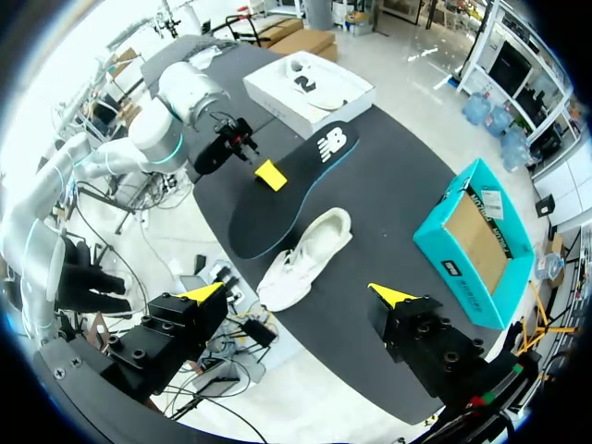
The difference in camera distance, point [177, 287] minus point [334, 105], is 37.2 cm.
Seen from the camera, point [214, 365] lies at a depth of 85.7 cm.
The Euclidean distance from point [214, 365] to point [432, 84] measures 346.7 cm.
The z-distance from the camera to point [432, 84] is 158.6 cm.
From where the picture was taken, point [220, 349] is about 97.6 cm away.
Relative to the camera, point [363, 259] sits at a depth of 47.2 cm.
